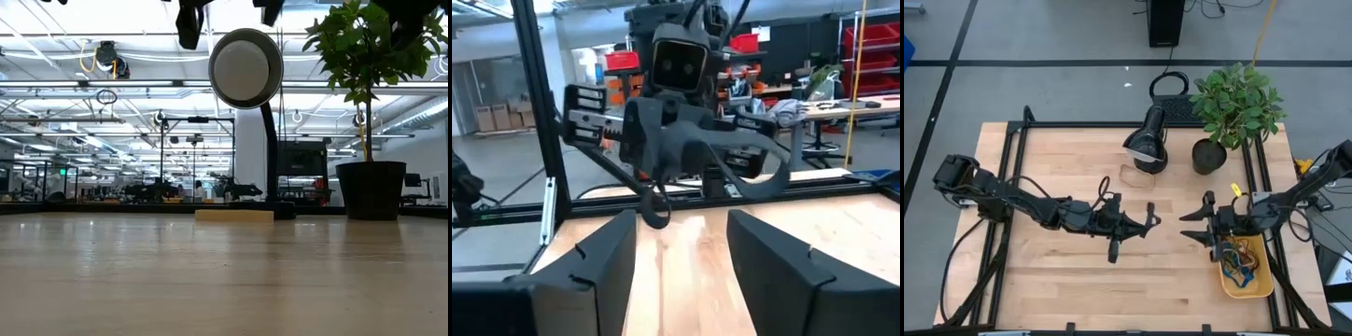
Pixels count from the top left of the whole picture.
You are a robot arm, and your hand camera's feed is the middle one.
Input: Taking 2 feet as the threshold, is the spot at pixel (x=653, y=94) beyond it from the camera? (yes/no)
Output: no
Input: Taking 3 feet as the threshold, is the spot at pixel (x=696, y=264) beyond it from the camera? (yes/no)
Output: no
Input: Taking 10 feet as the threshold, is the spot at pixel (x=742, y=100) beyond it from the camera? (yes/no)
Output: no
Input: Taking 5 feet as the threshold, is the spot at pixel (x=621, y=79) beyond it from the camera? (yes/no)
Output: yes
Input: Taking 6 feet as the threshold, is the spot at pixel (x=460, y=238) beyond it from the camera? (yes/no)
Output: yes
